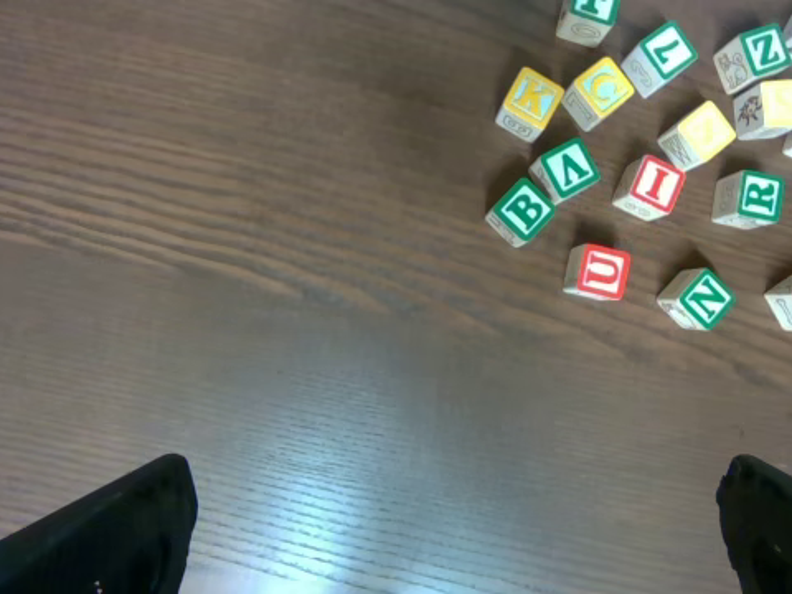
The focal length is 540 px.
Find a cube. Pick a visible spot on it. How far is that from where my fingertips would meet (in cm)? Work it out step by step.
Where the fingertips would meet: pixel (447, 487), depth ≈ 9.5 cm
Cube: pixel (535, 96), depth ≈ 33.3 cm
Forward = object depth - fingertip depth = 33.3 - 9.5 = 23.8 cm
Right of the fingertips ≈ 5.2 cm
Down from the fingertips ≈ -15.9 cm
Total distance = sqrt(forward^2 + right^2 + down^2) = sqrt(23.8^2 + 5.2^2 + (-15.9)^2) = 29.1 cm
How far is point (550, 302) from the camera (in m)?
0.36
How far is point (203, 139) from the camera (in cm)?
34.3
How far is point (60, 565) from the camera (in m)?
0.06
